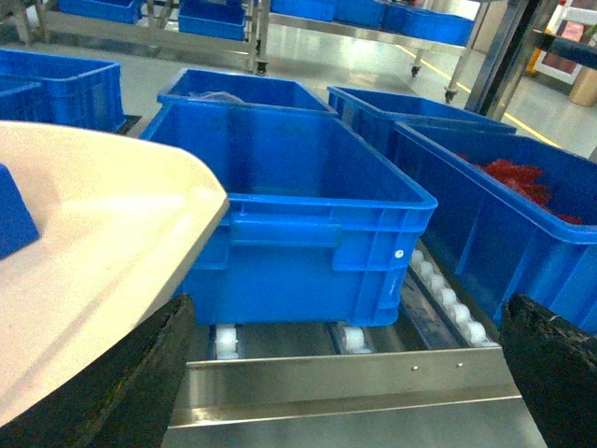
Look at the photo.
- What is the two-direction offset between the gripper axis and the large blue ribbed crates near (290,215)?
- Go 2.6 centimeters left and 8.9 centimeters down.
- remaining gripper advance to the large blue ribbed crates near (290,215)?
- Looks like 23.1 centimeters.
